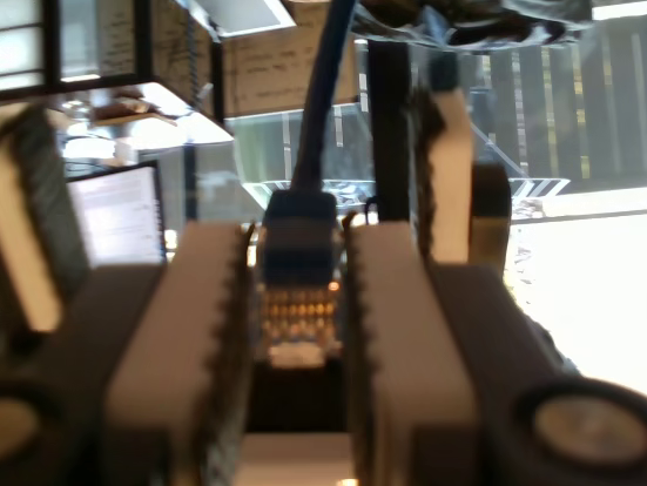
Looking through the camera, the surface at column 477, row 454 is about 0.07 m away.
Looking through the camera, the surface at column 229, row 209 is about 2.63 m away.
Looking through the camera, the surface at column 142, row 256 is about 2.10 m away.
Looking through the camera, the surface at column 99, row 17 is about 2.61 m away.
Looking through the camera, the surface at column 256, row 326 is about 0.10 m away.
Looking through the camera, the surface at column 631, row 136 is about 3.56 m away.
